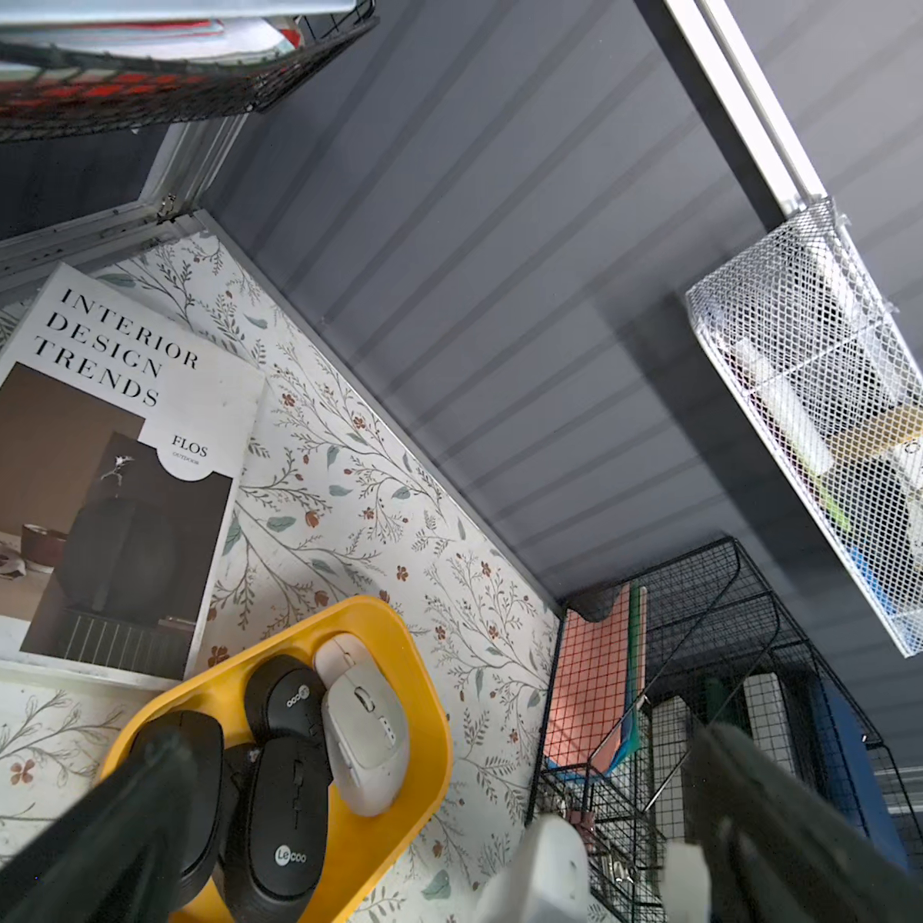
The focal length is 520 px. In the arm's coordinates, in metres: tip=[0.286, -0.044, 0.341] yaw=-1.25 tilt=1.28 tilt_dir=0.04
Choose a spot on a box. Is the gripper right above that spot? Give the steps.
Box: at (424, 679)
Going straight down, the gripper lands at: (25, 871)
Gap right in the image ≈ 0.228 m
Gap up in the image ≈ 0.132 m
Image right, in the arm's axes = (cos(yaw), sin(yaw)) = (cos(-1.25), sin(-1.25)) = (0.315, -0.949)
Image up, in the arm's axes = (-sin(yaw), cos(yaw)) = (0.949, 0.315)
Move = gap right · image right + gap up · image up = 0.228 · (0.315, -0.949) + 0.132 · (0.949, 0.315) = (0.197, -0.175) m
New position = tip + move = (0.286, -0.044) + (0.197, -0.175) = (0.483, -0.219) m
Distance to move = √(0.197² + (-0.175)²) = 0.264 m
Lined up (within 0.02 m)? 0.264 ≥ 0.02, so no
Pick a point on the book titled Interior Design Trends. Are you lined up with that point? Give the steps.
Book titled Interior Design Trends: at (61, 479)
Going straight down, the gripper lands at: (25, 871)
Gap right in the image ≈ -0.074 m (as if seen from straight overhead; perspective puts the point's pixel right of the landing spot)
Gap up in the image ≈ 0.189 m
Image right, in the arm's axes = (cos(yaw), sin(yaw)) = (cos(-1.25), sin(-1.25)) = (0.315, -0.949)
Image up, in the arm's axes = (-sin(yaw), cos(yaw)) = (0.949, 0.315)
Move = gap right · image right + gap up · image up = -0.074 · (0.315, -0.949) + 0.189 · (0.949, 0.315) = (0.156, 0.130) m
New position = tip + move = (0.286, -0.044) + (0.156, 0.130) = (0.442, 0.086) m
Distance to move = √(0.156² + 0.130²) = 0.203 m
Lined up (within 0.02 m)? 0.203 ≥ 0.02, so no
